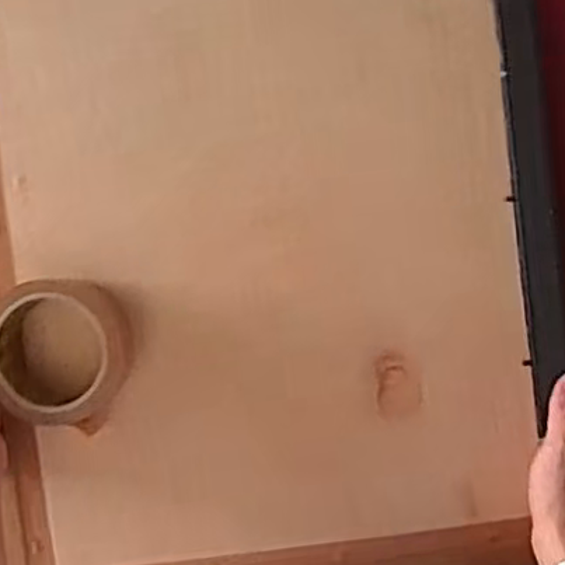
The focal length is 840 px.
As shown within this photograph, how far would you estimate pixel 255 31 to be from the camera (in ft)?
2.07

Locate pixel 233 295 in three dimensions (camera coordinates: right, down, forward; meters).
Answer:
(-0.037, 0.010, 0.632)

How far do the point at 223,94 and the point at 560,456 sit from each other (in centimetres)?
36.0

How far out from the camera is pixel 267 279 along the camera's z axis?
63.4 centimetres

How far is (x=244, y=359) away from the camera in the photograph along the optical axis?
63.2 centimetres

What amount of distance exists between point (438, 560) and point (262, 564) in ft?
0.45

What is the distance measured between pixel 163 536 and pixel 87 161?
0.948 ft

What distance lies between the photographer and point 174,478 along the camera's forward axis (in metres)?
0.63

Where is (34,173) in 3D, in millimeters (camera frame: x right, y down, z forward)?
(-186, -82, 635)

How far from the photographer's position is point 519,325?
0.63 meters

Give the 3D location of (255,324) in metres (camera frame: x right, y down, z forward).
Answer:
(-0.020, 0.032, 0.633)

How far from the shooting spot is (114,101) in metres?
0.63

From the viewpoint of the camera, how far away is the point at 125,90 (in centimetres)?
63.3

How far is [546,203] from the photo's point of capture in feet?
2.06

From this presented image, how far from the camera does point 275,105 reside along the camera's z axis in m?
0.63

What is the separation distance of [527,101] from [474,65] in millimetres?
48

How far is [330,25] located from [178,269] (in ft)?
0.71

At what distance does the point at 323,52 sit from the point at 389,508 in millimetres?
352
